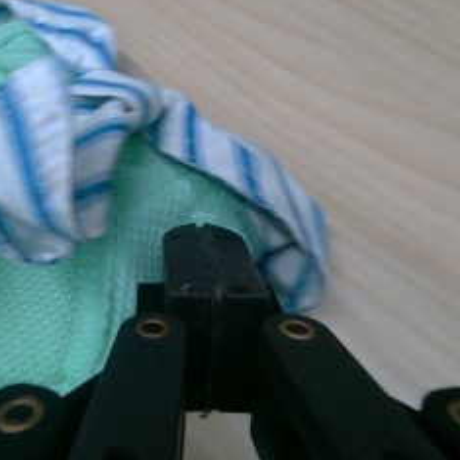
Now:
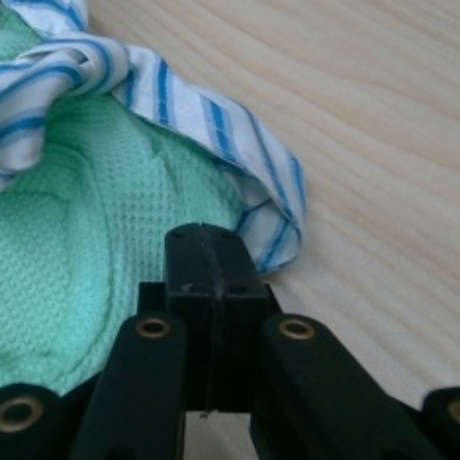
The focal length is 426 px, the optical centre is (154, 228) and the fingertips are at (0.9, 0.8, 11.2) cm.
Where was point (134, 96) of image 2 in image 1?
[161, 135]
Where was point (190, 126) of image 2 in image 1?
[219, 166]
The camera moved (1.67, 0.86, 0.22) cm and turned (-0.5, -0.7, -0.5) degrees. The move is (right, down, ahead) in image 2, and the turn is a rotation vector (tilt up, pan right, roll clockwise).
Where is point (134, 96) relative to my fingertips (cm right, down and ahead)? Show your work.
Match in image 1: (161, 135)
Lens distortion: small
Without the rotation = (161, 135) rotated by (0.5, 0.7, 0.5) degrees = (167, 131)
Shift in y = 131 - 96 = 35 px
Pixels from centre = 131 - 228 = -97 px
Depth = (focal length × move down - pixels from centre × move ahead) / shift = (426 × 0.86 - (-97) × 0.22) / 35 = (366.36 - (-21.34)) / 35 = 387.7 / 35 = 11.1 cm
Right of the camera = (x - centre x) × depth / focal length = (134 - 154) × 11.1 / 426 = -0.5 cm
Down from the camera = (y - centre y) × depth / focal length = (96 - 228) × 11.1 / 426 = -3.4 cm
Offset = (right, down, depth) - fingertips = (-0.5, -3.4, 11.1) - (0.9, 0.8, 11.2) = (-1.4, -4.2, -0.1) cm
Between the fingers? no
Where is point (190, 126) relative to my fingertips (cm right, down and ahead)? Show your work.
Match in image 1: (219, 166)
Lens distortion: small
Without the rotation = (219, 166) rotated by (0.5, 0.7, 0.5) degrees = (225, 163)
Shift in y = 163 - 126 = 37 px
Pixels from centre = 163 - 228 = -65 px
Depth = (focal length × move down - pixels from centre × move ahead) / shift = (426 × 0.86 - (-65) × 0.22) / 37 = (366.36 - (-14.3)) / 37 = 380.66 / 37 = 10.3 cm
Right of the camera = (x - centre x) × depth / focal length = (190 - 154) × 10.3 / 426 = 0.9 cm
Down from the camera = (y - centre y) × depth / focal length = (126 - 228) × 10.3 / 426 = -2.5 cm
Offset = (right, down, depth) - fingertips = (0.9, -2.5, 10.3) - (0.9, 0.8, 11.2) = (0.0, -3.3, -0.9) cm
Between the fingers? no
